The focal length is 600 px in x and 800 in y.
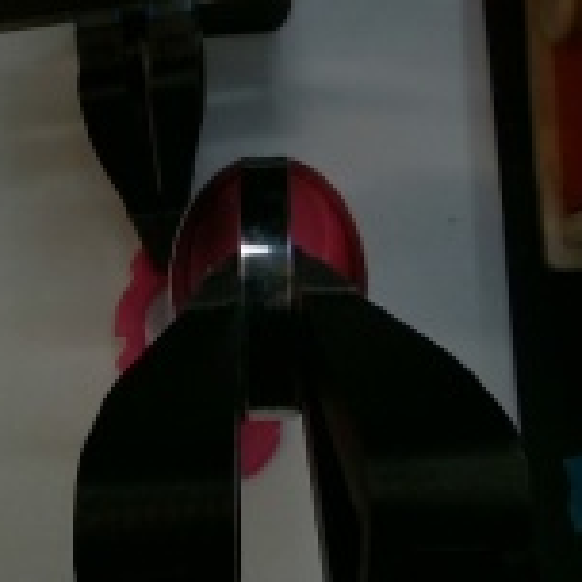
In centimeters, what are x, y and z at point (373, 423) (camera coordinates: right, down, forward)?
(1.0, 1.2, 7.9)

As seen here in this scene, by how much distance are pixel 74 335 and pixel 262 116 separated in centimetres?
12.3

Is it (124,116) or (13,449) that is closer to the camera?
(124,116)

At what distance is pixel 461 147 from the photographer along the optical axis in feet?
0.96

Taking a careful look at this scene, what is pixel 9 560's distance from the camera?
281 millimetres

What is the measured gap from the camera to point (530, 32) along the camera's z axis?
0.963 ft

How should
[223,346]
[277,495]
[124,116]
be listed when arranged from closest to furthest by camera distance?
1. [223,346]
2. [124,116]
3. [277,495]

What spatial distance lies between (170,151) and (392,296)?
0.393 ft

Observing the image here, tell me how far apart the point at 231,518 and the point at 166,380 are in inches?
0.88

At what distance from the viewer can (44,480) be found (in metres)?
0.28

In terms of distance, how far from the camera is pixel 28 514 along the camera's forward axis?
282mm

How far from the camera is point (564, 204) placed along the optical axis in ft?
0.92

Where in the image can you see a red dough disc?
[331, 239]

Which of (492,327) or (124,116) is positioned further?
(492,327)

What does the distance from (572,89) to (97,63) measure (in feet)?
0.67

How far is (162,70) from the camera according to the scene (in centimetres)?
21.8

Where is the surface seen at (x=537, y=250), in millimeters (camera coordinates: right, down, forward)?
(114, -15, 291)

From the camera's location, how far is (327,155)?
0.29m
